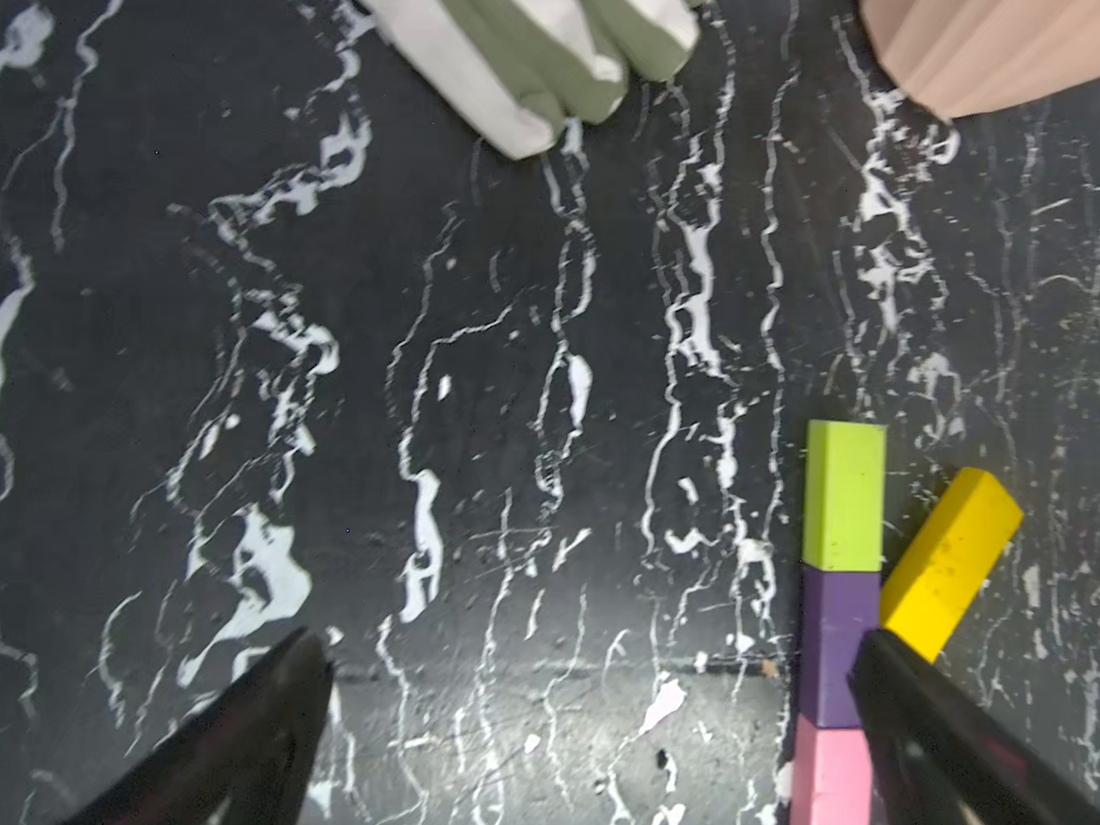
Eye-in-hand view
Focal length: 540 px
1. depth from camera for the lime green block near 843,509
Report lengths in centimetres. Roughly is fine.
23
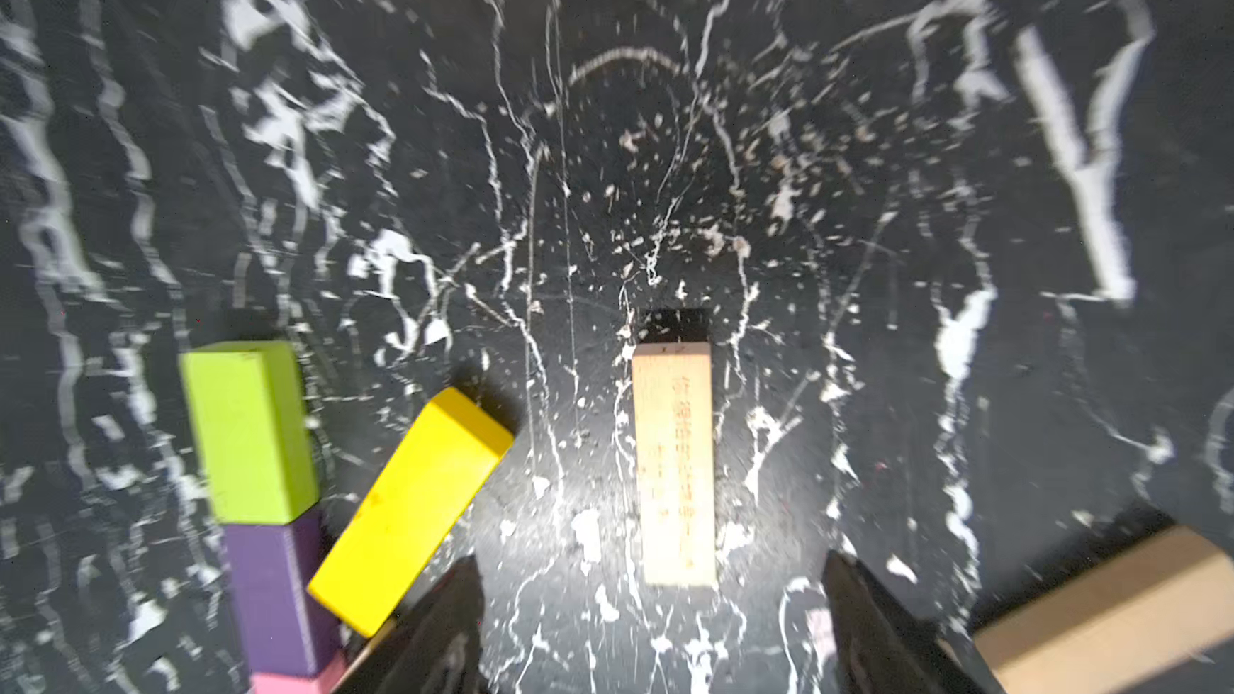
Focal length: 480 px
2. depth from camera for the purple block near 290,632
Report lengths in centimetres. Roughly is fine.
17
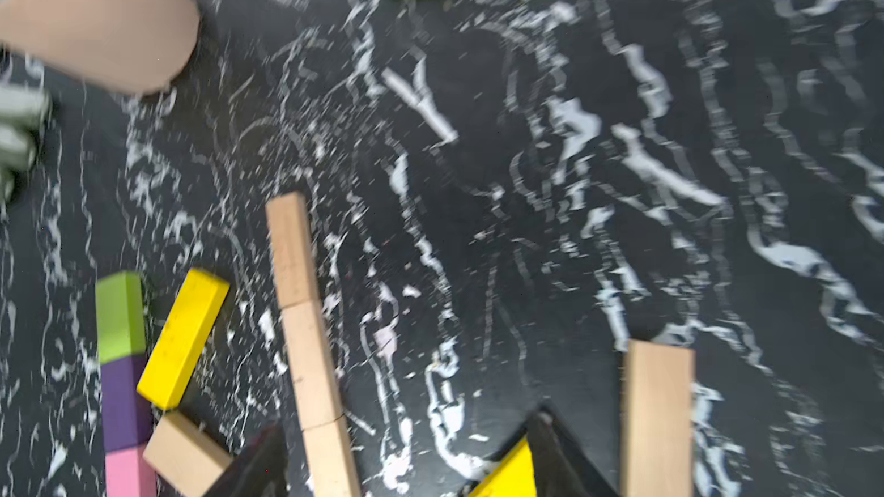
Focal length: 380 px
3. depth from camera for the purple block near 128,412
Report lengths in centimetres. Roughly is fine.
28
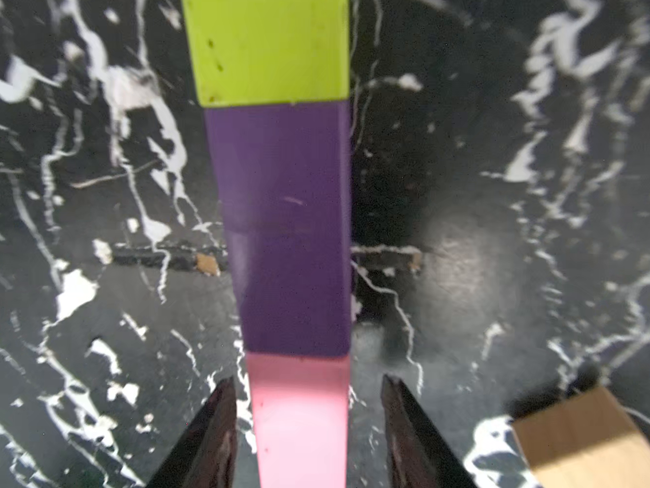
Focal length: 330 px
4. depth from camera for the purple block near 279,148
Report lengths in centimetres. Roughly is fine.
7
